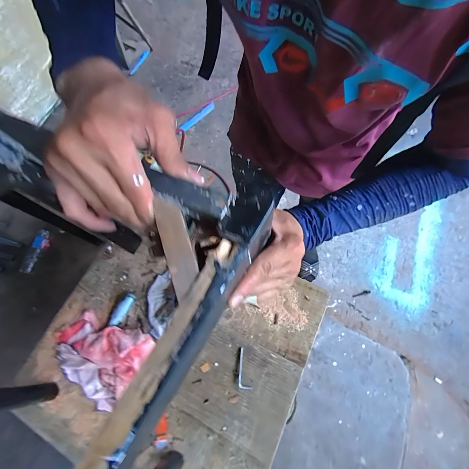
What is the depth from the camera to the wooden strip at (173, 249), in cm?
19.5
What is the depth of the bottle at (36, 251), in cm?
122.0
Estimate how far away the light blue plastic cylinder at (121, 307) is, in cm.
59.5
